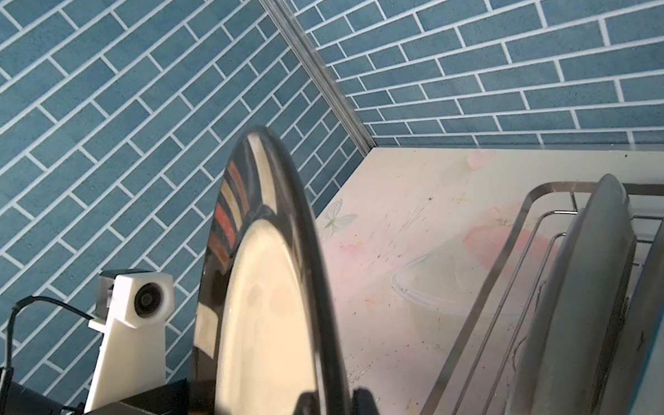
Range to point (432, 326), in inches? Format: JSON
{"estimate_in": 19.9}
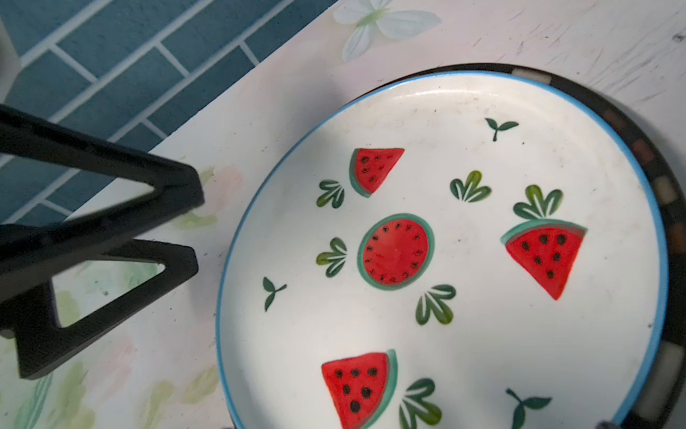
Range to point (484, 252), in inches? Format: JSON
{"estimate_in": 6.3}
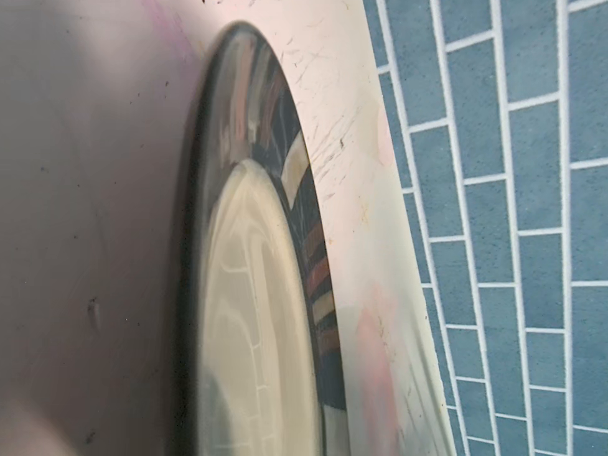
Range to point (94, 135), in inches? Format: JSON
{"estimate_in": 4.8}
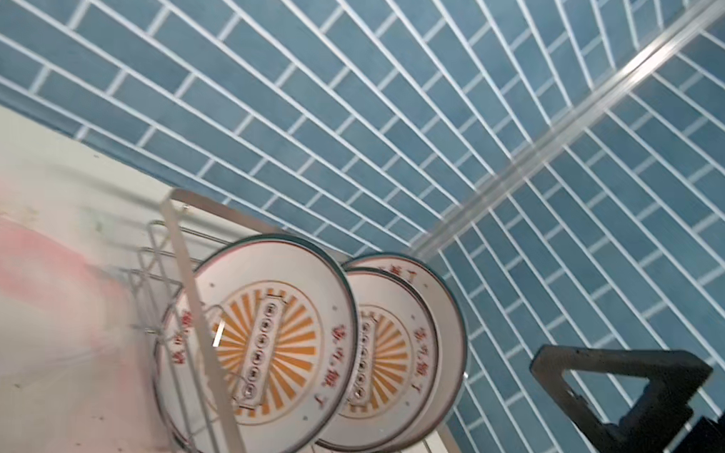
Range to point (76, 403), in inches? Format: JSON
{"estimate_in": 13.0}
